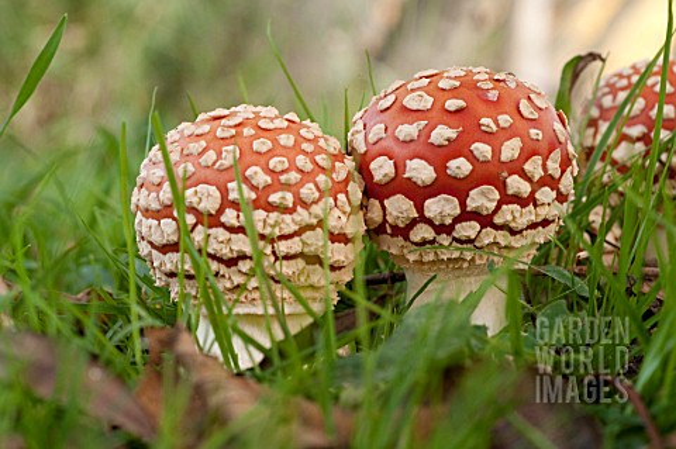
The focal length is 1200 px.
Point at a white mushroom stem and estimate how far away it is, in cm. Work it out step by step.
Position in the image: (254, 332)
Endpoints: (200, 345), (323, 313)
Span in pixels = sqrt((323 - 200)^2 + (345 - 313)^2) = 127 px
Actual span: about 3.4 cm
Distance = focal length * actual span / span in pixels = 1200 * 3.4 / 127 = 32.1 cm
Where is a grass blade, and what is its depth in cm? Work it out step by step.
Position in the image: (128, 241)
Endpoints: (123, 123), (137, 365)
Span in pixels = sqrt((137 - 123)^2 + (365 - 123)^2) = 242 px
Actual span: about 6.2 cm
Distance = focal length * actual span / span in pixels = 1200 * 6.2 / 242 = 30.7 cm
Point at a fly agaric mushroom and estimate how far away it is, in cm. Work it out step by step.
Position in the image: (462, 178)
Endpoints: (459, 68), (473, 321)
Span in pixels = sqrt((473 - 459)^2 + (321 - 68)^2) = 253 px
Actual span: about 6.7 cm
Distance = focal length * actual span / span in pixels = 1200 * 6.7 / 253 = 31.8 cm
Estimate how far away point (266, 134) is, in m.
0.316
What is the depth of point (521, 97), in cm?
32.2
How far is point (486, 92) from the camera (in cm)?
31.9
